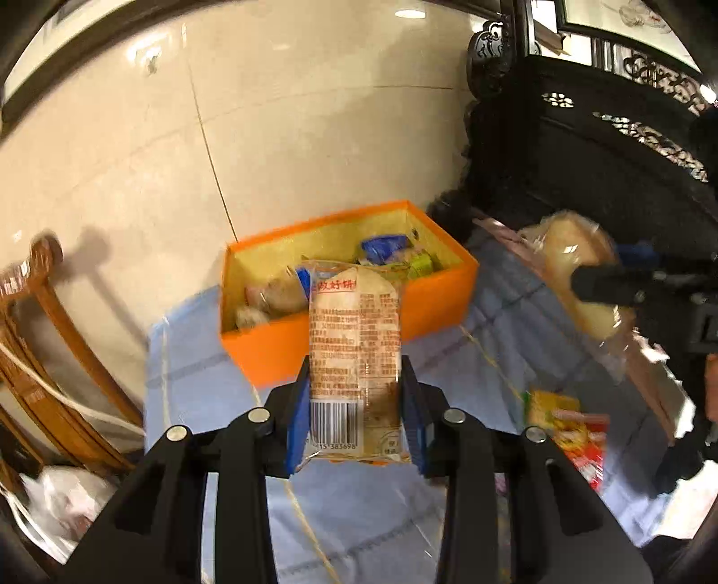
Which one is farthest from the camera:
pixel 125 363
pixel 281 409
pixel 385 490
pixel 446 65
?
pixel 125 363

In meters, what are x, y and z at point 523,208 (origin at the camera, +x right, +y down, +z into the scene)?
(0.359, -0.189, 0.500)

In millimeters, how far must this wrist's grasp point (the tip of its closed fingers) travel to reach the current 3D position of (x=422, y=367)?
274

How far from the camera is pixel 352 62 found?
0.34m

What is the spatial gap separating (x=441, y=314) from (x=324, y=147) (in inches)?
13.16

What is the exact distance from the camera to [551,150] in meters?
0.39

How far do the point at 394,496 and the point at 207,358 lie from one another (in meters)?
0.35

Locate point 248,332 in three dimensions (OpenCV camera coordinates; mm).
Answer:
(-123, 41, 293)

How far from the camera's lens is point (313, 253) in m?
0.50

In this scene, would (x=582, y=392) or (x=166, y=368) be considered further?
(x=166, y=368)

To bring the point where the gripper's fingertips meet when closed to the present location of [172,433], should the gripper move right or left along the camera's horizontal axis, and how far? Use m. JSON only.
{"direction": "left", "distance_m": 0.054}

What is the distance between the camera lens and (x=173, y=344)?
1.406 feet

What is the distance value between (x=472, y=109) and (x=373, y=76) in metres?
0.19

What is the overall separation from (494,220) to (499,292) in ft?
0.72

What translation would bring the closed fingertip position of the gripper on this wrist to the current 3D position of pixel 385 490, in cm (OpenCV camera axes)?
(3.2, 19.0, 13.1)

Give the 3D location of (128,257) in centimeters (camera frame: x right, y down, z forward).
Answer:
(-41.2, -6.9, 36.6)

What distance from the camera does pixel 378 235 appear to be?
1.718 feet

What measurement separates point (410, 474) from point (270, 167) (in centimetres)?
48.7

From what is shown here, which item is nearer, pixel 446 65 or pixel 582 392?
pixel 582 392

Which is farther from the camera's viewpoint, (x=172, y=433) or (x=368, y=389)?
(x=368, y=389)

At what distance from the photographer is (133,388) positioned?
0.52 m

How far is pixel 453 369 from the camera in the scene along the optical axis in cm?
37.1

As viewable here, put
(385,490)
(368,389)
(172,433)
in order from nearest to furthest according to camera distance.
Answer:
(172,433)
(368,389)
(385,490)

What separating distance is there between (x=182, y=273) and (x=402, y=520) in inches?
20.52

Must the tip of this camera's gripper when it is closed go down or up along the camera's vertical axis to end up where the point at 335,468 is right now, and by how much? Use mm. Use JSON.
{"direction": "down", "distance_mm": 173}

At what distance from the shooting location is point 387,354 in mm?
115

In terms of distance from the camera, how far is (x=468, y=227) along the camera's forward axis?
0.55m
